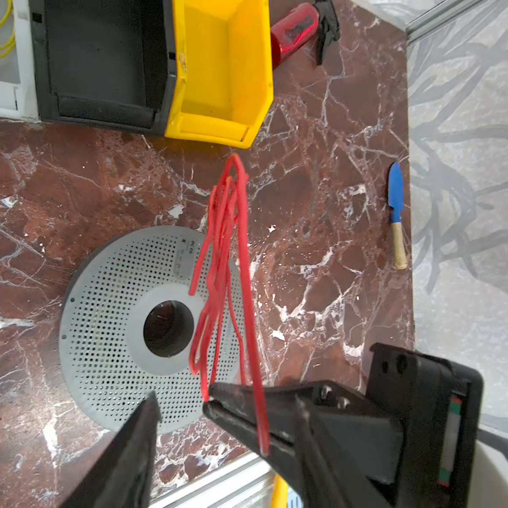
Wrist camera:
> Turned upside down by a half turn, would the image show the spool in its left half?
no
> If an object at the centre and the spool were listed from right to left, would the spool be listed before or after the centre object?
after
